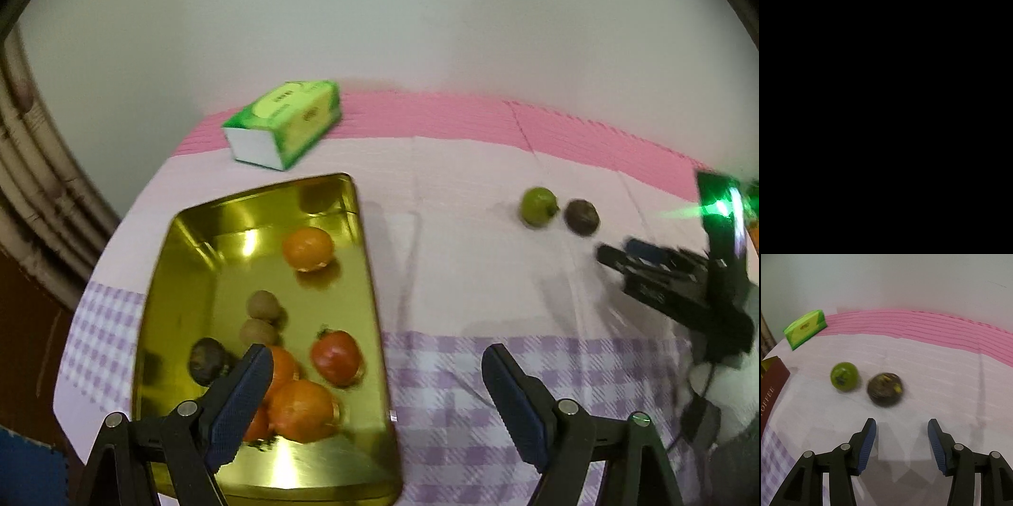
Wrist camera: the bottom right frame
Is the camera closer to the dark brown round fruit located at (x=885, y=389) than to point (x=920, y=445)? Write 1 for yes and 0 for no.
0

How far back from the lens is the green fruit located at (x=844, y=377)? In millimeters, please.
~150 millimeters

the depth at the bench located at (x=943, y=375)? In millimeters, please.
~160 millimeters

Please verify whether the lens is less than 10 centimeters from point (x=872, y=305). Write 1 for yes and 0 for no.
0

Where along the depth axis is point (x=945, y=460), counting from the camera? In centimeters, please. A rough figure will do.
~6 centimeters

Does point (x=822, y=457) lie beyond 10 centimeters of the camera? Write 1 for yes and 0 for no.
0

